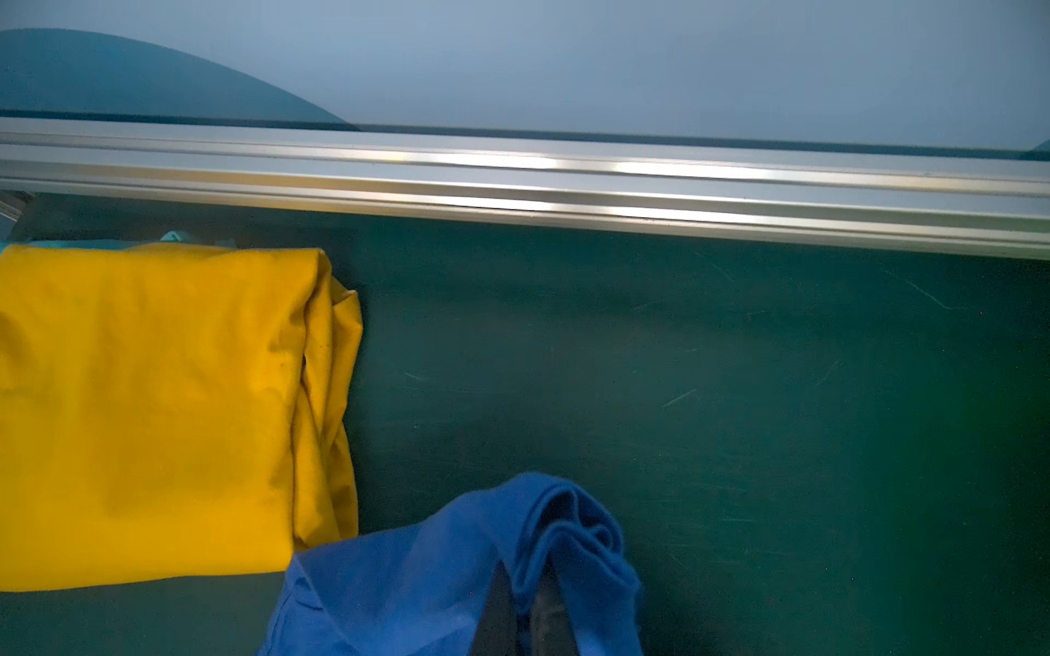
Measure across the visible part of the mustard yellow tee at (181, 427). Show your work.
Actual span ≈ 18.8 cm
Edges: (181, 244), (181, 575)
Apparent span = 575 − 244 = 331 px
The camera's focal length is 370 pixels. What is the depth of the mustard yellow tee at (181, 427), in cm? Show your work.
Depth = focal length × actual span / apparent span = 370 × 18.8 / 331 = 21.0 cm
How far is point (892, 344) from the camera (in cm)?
24.1
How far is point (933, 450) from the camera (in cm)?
22.3
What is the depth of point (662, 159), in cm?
20.9
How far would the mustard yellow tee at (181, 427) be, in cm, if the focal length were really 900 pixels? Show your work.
Depth = focal length × actual span / apparent span = 900 × 18.8 / 331 = 51.1 cm
